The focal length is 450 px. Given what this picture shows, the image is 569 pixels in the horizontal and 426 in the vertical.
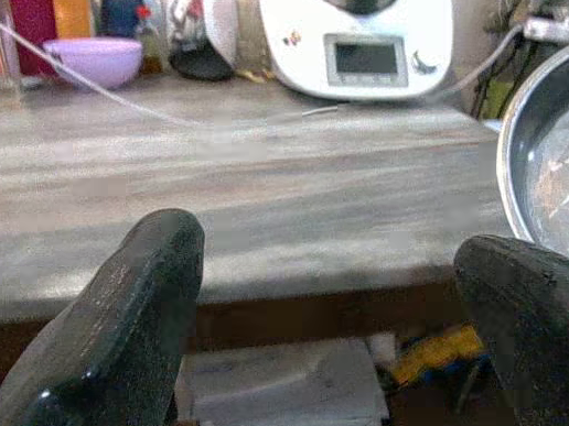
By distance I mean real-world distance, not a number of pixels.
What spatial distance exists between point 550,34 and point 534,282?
0.776 metres

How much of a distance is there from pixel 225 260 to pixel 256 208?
73mm

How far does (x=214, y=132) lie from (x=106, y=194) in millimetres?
175

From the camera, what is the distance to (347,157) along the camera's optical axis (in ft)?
1.464

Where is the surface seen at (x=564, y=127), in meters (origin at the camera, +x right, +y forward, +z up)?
(0.128, 0.197, 0.040)

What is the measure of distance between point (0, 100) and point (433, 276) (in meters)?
0.555

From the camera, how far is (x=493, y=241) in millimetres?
92

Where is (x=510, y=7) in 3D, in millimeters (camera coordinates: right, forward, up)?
(400, 767, 366)

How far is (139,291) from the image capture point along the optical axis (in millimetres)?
70

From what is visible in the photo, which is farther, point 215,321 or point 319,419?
point 319,419

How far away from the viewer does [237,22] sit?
76.8 centimetres

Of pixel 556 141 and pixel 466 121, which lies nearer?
pixel 556 141

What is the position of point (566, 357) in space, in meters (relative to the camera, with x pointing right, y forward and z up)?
(0.042, 0.065, -0.022)

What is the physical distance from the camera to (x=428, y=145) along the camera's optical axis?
1.598ft

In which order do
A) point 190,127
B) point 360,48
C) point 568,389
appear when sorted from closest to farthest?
point 568,389, point 190,127, point 360,48

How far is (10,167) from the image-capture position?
0.403m

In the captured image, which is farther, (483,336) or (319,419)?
(319,419)

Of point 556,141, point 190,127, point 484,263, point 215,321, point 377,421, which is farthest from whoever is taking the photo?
point 377,421

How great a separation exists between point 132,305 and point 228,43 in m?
0.764

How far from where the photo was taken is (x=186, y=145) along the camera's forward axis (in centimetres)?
46.2

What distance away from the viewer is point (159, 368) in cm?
7.7

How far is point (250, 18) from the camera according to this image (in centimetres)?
77.1

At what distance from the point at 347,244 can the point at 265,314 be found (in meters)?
0.072
